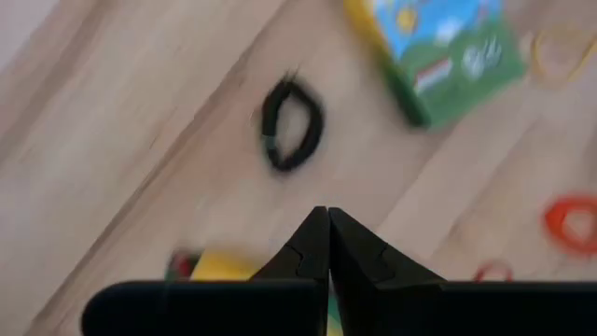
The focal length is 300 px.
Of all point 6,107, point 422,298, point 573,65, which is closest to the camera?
point 422,298

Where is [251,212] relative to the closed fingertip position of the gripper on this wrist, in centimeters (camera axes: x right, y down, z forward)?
(-4.1, 0.7, 8.2)

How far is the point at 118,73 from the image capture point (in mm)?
171

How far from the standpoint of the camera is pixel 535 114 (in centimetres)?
21.7

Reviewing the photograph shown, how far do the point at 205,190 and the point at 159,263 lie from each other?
0.053 m

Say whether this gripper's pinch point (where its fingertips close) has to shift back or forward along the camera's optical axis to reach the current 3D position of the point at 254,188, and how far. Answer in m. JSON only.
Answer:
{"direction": "forward", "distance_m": 0.080}

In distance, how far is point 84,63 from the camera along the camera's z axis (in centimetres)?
16.7

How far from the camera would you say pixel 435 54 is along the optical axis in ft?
0.562

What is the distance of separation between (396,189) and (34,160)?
21.9 cm

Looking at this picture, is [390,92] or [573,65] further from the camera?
[573,65]

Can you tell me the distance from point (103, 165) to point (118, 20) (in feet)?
0.272

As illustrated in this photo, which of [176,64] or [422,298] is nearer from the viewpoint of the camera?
[422,298]

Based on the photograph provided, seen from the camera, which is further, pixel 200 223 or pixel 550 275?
pixel 550 275

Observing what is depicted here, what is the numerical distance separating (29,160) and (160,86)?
83 mm

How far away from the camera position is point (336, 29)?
0.188 m

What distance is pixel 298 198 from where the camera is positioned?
0.640 feet

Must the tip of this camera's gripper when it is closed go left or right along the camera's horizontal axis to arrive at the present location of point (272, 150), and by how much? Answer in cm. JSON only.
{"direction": "left", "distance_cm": 2.7}

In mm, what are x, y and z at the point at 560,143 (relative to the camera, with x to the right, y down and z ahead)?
(193, -20, 222)

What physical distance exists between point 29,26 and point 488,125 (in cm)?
28.7

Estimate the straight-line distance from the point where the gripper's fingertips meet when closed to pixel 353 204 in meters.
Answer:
0.095

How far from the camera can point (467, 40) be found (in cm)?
17.4

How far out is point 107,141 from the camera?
0.173m

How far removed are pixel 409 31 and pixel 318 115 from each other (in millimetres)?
69

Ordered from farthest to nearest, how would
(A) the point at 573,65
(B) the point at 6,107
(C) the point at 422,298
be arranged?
(A) the point at 573,65 → (B) the point at 6,107 → (C) the point at 422,298

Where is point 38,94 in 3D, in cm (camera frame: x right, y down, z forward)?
(-14.5, -4.2, 16.5)

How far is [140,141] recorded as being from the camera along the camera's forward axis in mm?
176

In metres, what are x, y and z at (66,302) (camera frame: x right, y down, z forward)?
(-0.140, 0.079, 0.179)
